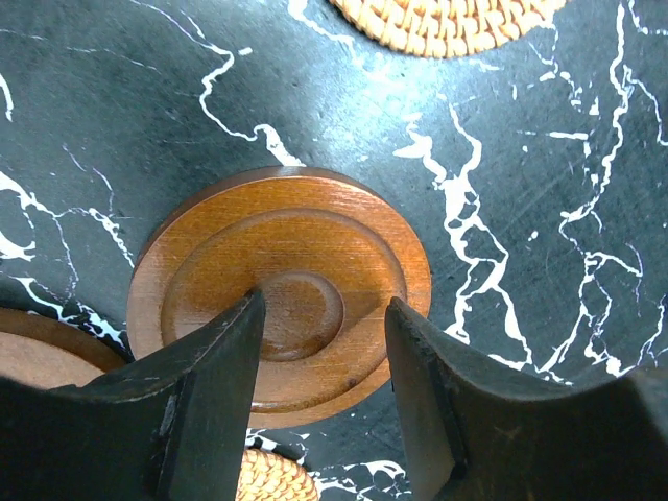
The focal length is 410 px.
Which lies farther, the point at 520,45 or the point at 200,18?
the point at 520,45

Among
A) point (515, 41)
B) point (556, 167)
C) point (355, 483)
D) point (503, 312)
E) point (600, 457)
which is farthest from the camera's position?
point (355, 483)

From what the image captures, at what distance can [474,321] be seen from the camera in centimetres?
18.6

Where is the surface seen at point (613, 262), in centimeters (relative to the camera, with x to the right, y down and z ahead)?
(13.4, 0.4, 18.9)

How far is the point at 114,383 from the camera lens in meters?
0.069

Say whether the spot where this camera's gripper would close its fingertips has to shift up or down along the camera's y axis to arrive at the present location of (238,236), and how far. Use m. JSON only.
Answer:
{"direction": "up", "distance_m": 0.024}

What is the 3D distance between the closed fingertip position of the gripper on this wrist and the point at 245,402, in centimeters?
4.4

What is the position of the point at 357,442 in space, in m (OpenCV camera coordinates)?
(0.016, 0.095, 0.206)

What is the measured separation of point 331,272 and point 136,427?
95mm

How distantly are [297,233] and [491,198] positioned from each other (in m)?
0.078

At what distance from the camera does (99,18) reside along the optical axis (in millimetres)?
104

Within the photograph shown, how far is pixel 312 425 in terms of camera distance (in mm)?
192

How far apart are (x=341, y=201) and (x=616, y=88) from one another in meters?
0.111

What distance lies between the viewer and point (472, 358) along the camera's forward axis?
0.289ft

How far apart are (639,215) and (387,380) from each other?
0.134 m

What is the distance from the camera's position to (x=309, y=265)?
14.1 centimetres

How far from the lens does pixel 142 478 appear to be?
0.203 ft

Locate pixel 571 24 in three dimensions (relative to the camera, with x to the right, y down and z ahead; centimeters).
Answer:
(8.1, -7.5, 13.3)

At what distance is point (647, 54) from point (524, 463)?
0.163 m

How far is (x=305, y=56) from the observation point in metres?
0.119

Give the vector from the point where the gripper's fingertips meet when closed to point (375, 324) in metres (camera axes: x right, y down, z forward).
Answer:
(0.021, 0.008, 0.009)

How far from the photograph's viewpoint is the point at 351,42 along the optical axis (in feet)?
0.395

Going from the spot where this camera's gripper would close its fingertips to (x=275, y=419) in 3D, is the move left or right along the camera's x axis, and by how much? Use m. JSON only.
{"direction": "left", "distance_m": 0.020}

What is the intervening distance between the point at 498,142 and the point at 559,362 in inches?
5.29

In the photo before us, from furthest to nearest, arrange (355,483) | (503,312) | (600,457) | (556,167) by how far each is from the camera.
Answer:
(355,483)
(503,312)
(556,167)
(600,457)

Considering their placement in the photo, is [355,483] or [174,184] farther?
[355,483]

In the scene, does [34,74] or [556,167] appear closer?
[34,74]
